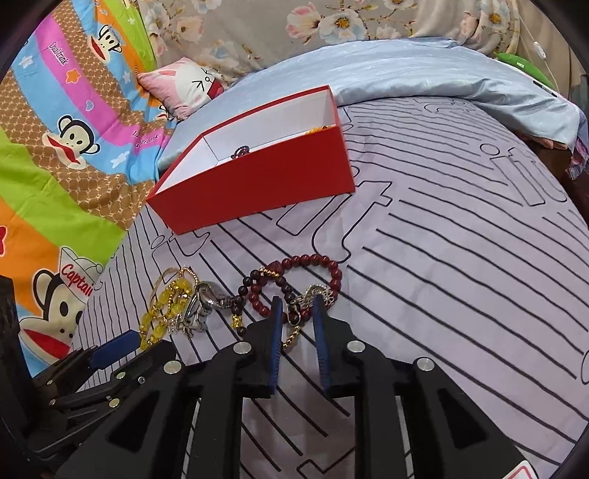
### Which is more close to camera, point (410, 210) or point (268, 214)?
point (410, 210)

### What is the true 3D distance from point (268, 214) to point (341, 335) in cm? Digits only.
16.0

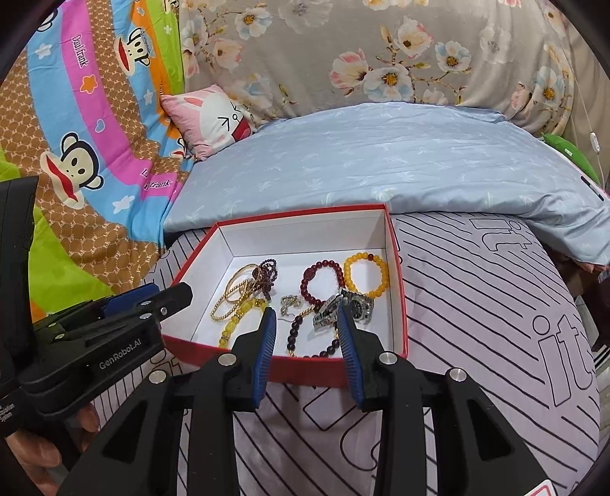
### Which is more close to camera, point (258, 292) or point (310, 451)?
point (310, 451)

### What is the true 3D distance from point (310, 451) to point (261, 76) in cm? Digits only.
120.6

